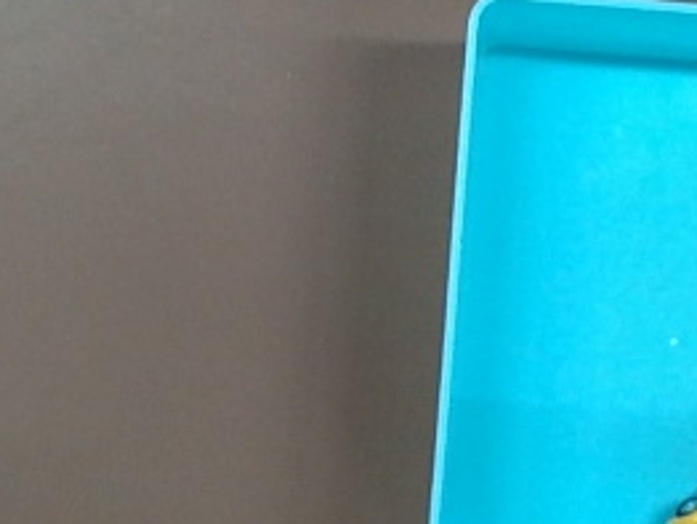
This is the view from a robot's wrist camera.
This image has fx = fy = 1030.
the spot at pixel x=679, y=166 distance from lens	526 millimetres.
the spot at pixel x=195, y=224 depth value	548 millimetres.
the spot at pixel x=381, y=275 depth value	543 millimetres.
